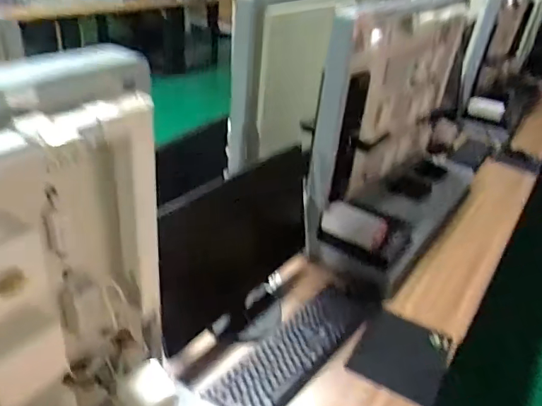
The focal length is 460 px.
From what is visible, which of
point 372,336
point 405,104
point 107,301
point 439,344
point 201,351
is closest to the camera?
point 107,301

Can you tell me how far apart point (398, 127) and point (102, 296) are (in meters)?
1.181

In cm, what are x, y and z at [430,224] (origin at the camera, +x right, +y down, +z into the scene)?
(58.5, 7.8, 169.0)

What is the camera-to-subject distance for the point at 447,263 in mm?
1371

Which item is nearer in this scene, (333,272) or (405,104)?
(333,272)

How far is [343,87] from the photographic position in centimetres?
119.7

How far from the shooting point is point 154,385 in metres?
0.669

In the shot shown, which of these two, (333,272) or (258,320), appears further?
(333,272)

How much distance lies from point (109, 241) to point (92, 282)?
2.51 inches

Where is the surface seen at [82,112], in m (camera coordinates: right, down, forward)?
(-0.202, -0.097, 0.504)

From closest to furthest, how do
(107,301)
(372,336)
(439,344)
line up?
(107,301), (439,344), (372,336)

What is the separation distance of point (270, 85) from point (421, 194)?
2.475 feet

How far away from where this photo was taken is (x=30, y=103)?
18.56 inches

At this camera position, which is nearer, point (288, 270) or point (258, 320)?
point (258, 320)

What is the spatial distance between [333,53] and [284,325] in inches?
27.02

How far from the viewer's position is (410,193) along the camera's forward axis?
176.3 cm

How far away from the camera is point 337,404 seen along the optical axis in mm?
958

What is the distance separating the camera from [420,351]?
3.926ft

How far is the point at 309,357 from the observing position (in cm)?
104.2

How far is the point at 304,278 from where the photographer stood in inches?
49.95

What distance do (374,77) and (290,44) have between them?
0.341 meters

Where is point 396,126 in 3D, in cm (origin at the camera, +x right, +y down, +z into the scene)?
(41.8, -25.5, 154.4)

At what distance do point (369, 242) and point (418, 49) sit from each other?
23.79 inches
